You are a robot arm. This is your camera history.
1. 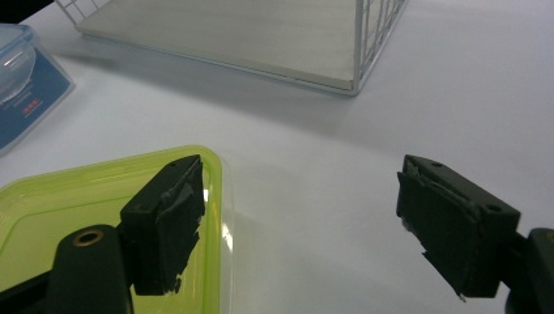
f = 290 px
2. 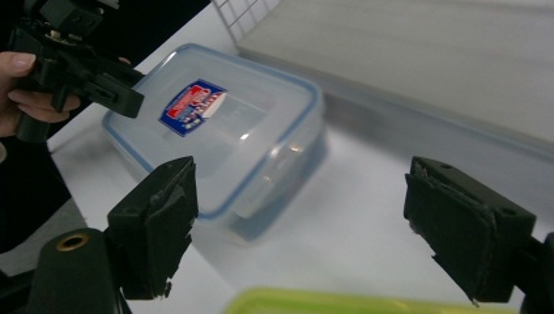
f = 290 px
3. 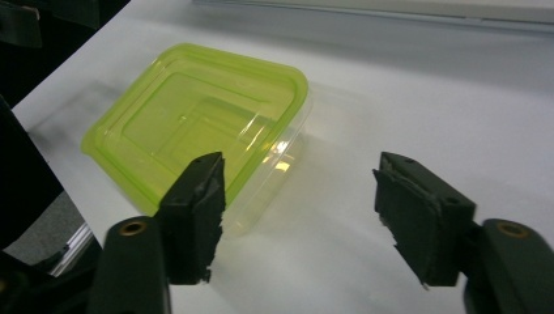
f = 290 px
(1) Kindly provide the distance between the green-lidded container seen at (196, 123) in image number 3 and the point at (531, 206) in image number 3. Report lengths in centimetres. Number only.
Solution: 20.4
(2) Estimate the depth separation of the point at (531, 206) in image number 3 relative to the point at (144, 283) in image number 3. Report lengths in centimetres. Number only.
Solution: 7.7
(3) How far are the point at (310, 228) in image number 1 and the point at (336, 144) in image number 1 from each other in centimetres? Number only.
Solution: 6.7
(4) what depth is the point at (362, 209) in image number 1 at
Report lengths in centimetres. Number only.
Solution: 17.8
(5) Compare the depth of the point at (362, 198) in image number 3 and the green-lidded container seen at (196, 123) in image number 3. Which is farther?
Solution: green-lidded container seen at (196, 123) in image number 3
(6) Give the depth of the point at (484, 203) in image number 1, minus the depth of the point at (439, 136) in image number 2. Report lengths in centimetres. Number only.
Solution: -15.2
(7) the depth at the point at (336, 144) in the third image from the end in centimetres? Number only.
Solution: 21.0
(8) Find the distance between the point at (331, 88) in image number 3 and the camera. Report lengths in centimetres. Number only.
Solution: 21.1
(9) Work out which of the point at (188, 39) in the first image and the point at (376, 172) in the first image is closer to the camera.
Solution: point at (376, 172) in the first image
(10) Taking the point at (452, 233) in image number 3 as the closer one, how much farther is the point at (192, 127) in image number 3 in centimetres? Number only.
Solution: 14.9
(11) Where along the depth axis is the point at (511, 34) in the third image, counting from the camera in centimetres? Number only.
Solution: 17.7
